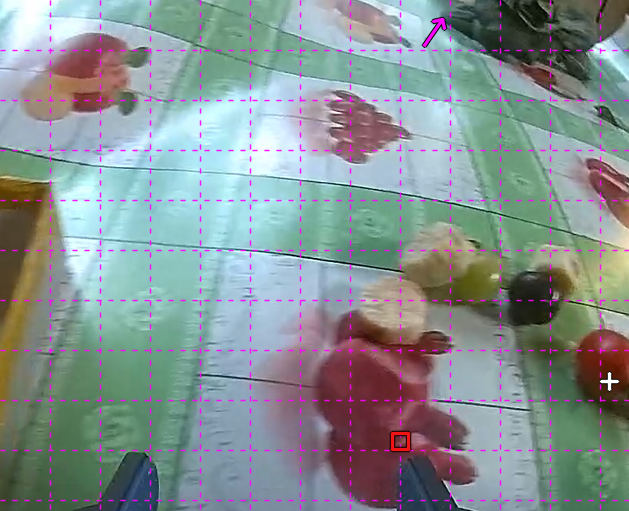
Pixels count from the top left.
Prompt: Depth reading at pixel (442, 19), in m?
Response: 0.533

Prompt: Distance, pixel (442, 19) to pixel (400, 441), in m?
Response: 0.513

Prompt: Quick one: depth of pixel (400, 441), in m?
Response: 0.178

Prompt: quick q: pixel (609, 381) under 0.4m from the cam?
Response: Yes.

